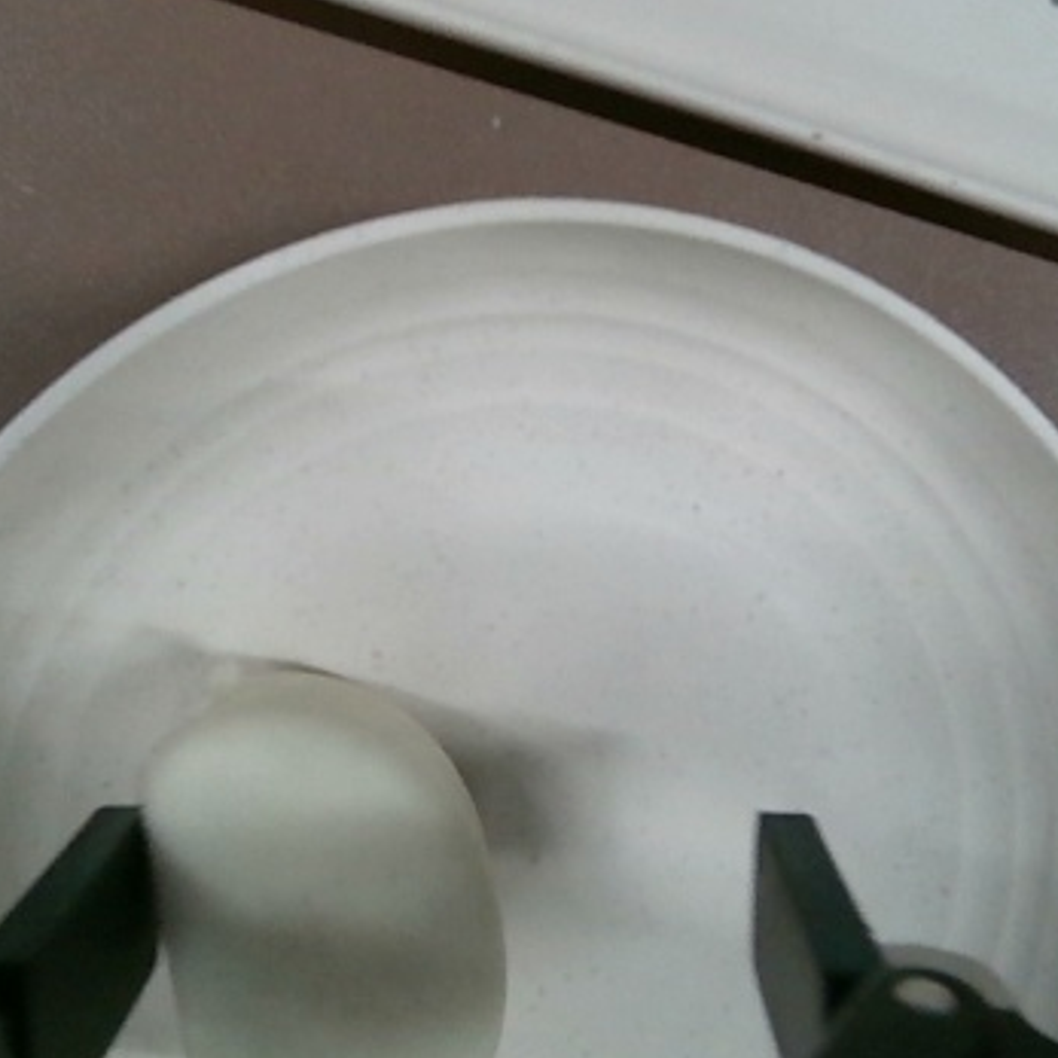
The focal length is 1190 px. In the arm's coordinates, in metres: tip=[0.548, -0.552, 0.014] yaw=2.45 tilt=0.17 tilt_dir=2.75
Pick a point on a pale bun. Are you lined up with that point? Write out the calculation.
Pale bun: pixel (321, 928)
Spot straight below the gripper: (453, 895)
Offset right in the image ≈ -0.018 m
Offset up in the image ≈ 0.006 m, ignoring height (the point only appears below the landing spot because of the viewpoint)
Image right, in the arm's axes = (cos(yaw), sin(yaw)) = (cos(2.45), sin(2.45)) = (-0.770, 0.638)
Image up, in the arm's axes = (-sin(yaw), cos(yaw)) = (-0.638, -0.770)
Move = offset right · image right + offset up · image up = -0.018 · (-0.770, 0.638) + 0.006 · (-0.638, -0.770) = (0.010, -0.016) m
Target = tip + move = (0.548, -0.552) + (0.010, -0.016) = (0.558, -0.568) m
Length of the move = √(0.010² + (-0.016)²) = 0.019 m
Lined up (within 0.02 m)? 0.019 < 0.02, so yes
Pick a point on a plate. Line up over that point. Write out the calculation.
Plate: pixel (763, 498)
Spot straight below the gripper: (453, 895)
Offset right in the image ≈ 0.049 m
Offset up in the image ≈ 0.052 m
Image right, in the arm's axes = (cos(yaw), sin(yaw)) = (cos(2.45), sin(2.45)) = (-0.770, 0.638)
Image up, in the arm's axes = (-sin(yaw), cos(yaw)) = (-0.638, -0.770)
Move = offset right · image right + offset up · image up = 0.049 · (-0.770, 0.638) + 0.052 · (-0.638, -0.770) = (-0.071, -0.009) m
Target = tip + move = (0.548, -0.552) + (-0.071, -0.009) = (0.477, -0.561) m
Length of the move = √((-0.071)² + (-0.009)²) = 0.072 m
Lined up to begin with (within 0.02 m)? 0.072 ≥ 0.02, so no
